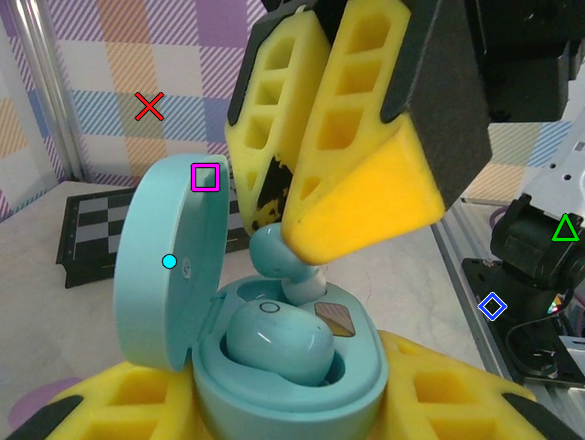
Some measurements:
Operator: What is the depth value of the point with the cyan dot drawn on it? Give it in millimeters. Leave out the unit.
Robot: 52
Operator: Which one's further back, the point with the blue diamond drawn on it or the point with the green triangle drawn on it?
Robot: point with the blue diamond drawn on it
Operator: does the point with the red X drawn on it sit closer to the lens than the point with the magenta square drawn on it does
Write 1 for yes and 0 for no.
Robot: 0
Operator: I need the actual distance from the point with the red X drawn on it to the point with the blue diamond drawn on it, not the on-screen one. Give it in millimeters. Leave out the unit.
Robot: 668
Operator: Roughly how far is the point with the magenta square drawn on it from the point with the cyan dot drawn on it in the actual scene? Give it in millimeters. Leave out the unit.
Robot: 35
